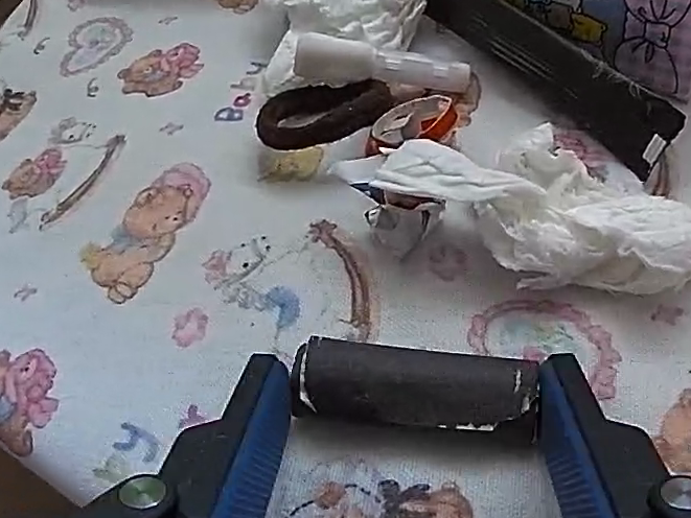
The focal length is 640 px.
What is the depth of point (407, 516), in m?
0.113
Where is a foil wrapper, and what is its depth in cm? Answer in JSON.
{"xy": [405, 222], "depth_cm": 15.3}
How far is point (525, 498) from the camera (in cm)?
11.3
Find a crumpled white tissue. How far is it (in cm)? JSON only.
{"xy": [582, 222], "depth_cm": 13.7}
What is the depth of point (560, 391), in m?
0.109
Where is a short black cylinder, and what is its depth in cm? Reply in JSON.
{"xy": [415, 384], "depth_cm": 12.1}
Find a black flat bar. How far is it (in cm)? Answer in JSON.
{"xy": [551, 50], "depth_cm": 17.8}
